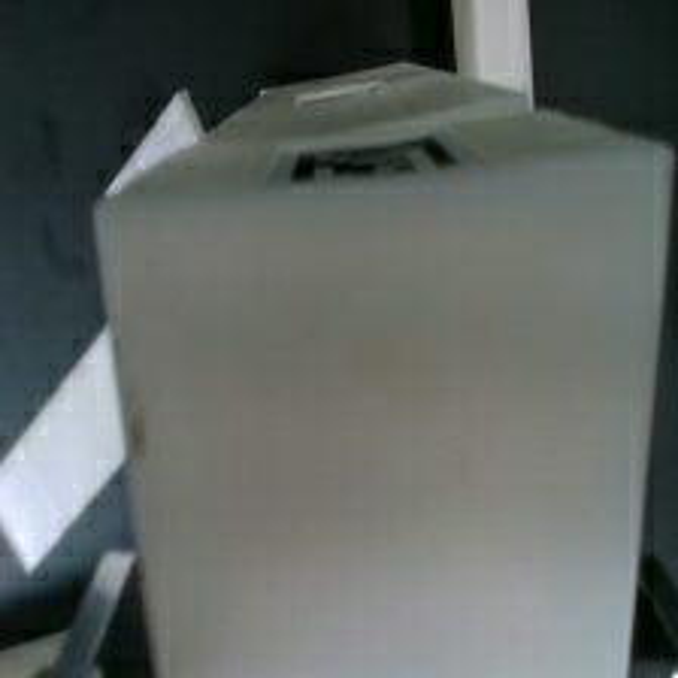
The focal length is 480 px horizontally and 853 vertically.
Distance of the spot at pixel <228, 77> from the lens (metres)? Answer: 0.192 m
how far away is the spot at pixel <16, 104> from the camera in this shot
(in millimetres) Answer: 188 mm
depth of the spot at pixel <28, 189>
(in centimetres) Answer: 19.3 cm
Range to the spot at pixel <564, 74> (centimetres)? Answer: 19.5 cm
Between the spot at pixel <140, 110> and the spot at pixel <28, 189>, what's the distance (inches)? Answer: 1.9 in
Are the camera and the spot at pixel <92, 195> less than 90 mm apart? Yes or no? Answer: No
